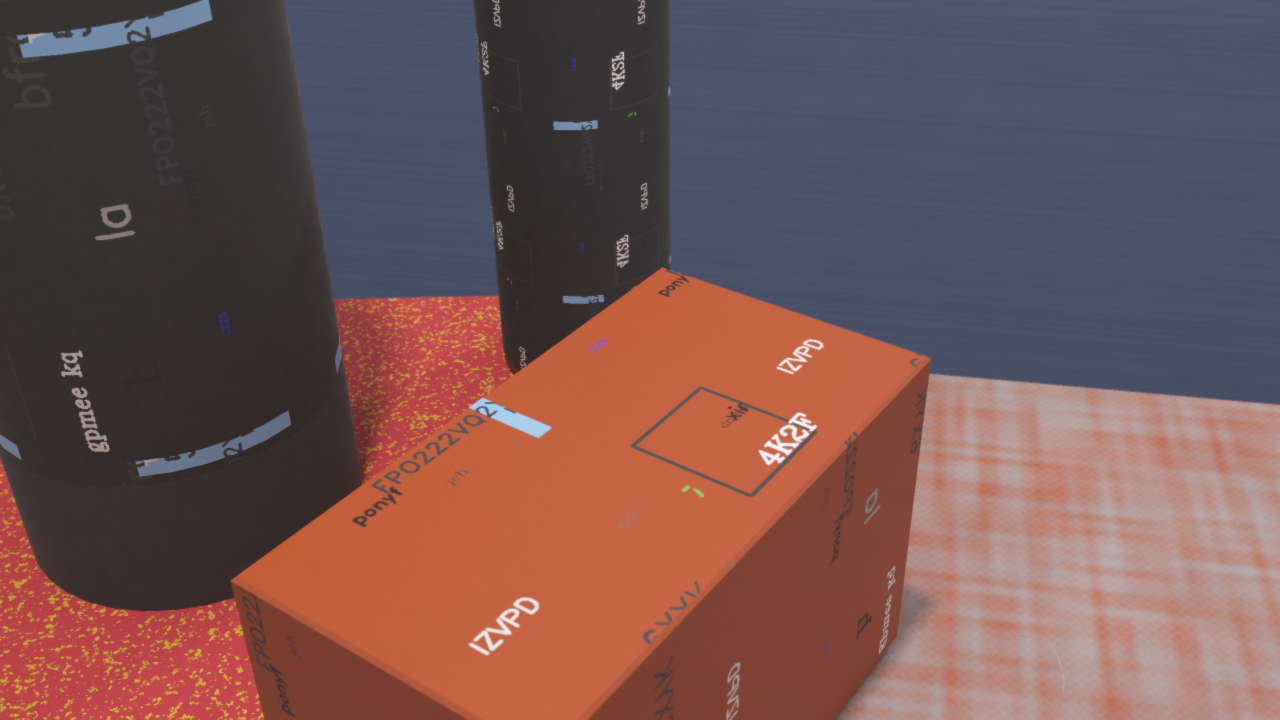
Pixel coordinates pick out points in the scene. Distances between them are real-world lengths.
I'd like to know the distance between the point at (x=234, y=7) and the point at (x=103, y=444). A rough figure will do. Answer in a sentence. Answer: It's about 104 mm.
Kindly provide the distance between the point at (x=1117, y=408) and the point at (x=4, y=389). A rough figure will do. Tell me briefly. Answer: roughly 302 mm
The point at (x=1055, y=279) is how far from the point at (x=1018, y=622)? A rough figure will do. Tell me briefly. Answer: Roughly 474 mm.
